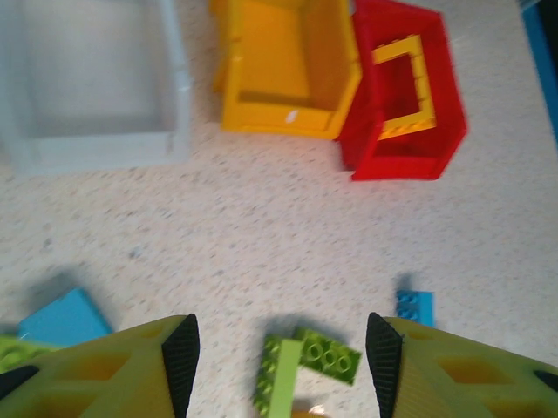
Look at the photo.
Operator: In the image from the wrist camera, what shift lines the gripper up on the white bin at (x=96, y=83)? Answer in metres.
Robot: left by 0.164; up by 0.037
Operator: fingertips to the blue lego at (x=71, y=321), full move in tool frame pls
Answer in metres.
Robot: left by 0.144; down by 0.099; forward by 0.098
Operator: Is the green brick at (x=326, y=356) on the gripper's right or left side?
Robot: right
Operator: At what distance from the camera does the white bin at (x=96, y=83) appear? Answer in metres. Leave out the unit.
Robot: 0.291
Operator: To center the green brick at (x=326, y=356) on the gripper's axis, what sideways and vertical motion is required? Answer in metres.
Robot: right by 0.039; down by 0.188
